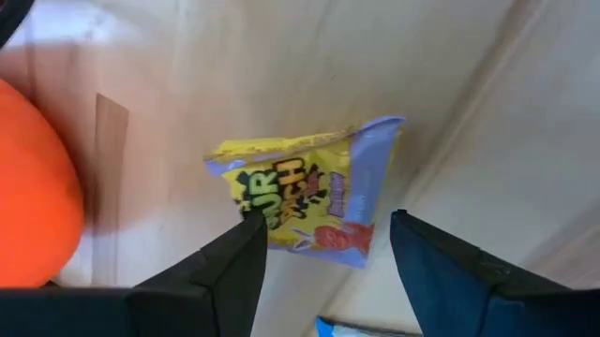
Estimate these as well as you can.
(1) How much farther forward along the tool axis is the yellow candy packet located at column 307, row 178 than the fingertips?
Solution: About 0.8 cm along the axis.
